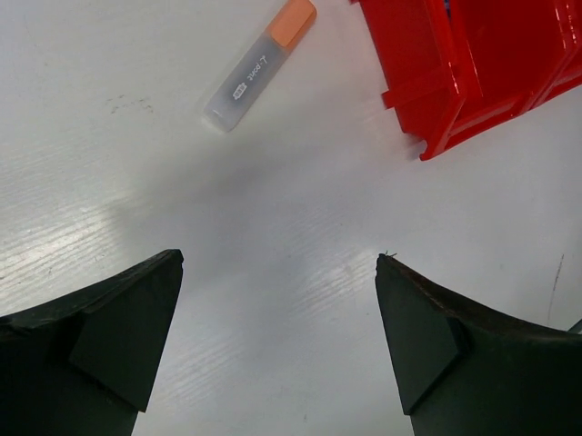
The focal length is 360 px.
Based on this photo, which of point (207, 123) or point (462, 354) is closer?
point (462, 354)

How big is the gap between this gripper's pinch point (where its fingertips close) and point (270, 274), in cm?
13.0

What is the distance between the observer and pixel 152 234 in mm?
246

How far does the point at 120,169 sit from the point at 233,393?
7.22 inches

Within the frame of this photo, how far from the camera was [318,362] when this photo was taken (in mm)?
294

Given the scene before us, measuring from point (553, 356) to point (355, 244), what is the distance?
0.25 meters

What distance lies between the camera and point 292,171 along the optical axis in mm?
279

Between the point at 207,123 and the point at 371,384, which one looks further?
the point at 371,384

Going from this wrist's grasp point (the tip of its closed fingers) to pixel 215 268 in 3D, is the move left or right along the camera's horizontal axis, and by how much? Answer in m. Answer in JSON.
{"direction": "left", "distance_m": 0.049}

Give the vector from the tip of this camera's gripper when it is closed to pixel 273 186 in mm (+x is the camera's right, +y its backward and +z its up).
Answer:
(-8, -124, 43)

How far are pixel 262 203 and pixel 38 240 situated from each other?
0.485ft

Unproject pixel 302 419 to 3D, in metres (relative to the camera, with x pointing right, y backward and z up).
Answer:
(0.009, -0.291, -0.163)

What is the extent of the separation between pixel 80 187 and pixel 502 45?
0.35m

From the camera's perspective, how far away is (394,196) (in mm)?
312

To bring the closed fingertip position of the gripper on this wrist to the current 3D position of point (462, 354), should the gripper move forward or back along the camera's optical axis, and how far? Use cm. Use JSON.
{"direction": "back", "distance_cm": 7.6}

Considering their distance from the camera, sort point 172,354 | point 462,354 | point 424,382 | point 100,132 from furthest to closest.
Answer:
point 172,354
point 100,132
point 424,382
point 462,354

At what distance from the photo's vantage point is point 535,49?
284 mm

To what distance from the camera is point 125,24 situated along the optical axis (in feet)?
0.77

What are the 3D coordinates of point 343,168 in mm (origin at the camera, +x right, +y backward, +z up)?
(43, -293, 43)

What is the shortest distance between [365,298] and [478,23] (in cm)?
26.4

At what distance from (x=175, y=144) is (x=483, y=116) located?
24.3cm

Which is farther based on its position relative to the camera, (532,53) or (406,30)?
(532,53)

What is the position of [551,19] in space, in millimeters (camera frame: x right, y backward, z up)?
(196, -266, 152)

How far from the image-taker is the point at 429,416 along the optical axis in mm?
91

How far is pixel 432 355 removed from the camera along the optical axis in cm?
8.9

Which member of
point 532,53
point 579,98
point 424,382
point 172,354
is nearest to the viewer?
point 424,382

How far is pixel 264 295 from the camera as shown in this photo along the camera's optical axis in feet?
0.90
